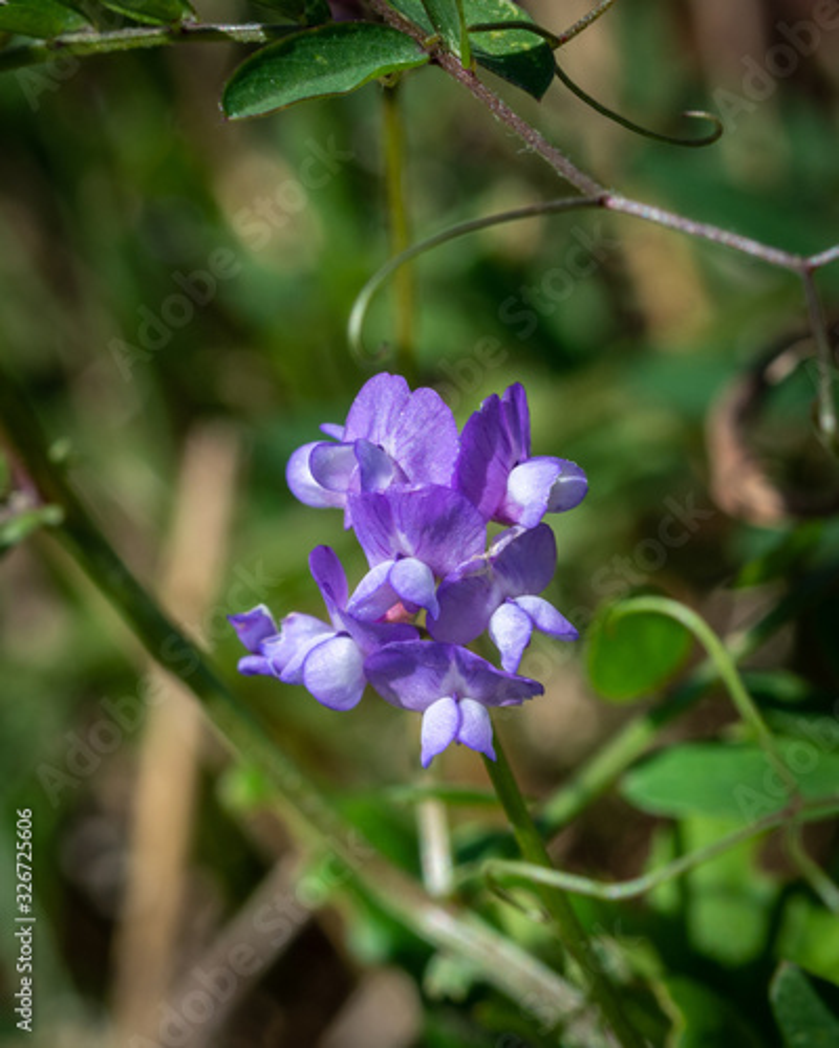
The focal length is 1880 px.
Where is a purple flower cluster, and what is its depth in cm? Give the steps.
Location: (424, 562)
Edge pixels: (424, 763), (483, 403)
Size in pixels = √((483 − 424)² + (763 − 403)²) = 365 px
Physical size ≈ 3.1 cm
Depth = focal length × physical size / size in pixels = 1880 × 3.1 / 365 = 16.0 cm
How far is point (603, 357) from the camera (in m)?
0.332
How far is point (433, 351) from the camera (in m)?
0.336
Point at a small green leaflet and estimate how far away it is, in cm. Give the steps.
Location: (317, 66)
Edge pixels: (223, 95), (414, 40)
Size in pixels = √((414 − 223)² + (95 − 40)²) = 199 px
Physical size ≈ 1.8 cm
Depth = focal length × physical size / size in pixels = 1880 × 1.8 / 199 = 17.0 cm
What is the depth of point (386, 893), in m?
0.228
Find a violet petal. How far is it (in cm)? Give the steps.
Location: (418, 527)
Edge pixels: (353, 518), (485, 535)
Size in pixels = √((485 − 353)² + (535 − 518)²) = 133 px
Physical size ≈ 1.1 cm
Depth = focal length × physical size / size in pixels = 1880 × 1.1 / 133 = 15.5 cm
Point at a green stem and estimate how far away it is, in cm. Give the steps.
Location: (399, 227)
Edge pixels: (391, 86), (410, 380)
Size in pixels = √((410 − 391)² + (380 − 86)²) = 295 px
Physical size ≈ 3.4 cm
Depth = focal length × physical size / size in pixels = 1880 × 3.4 / 295 = 21.7 cm
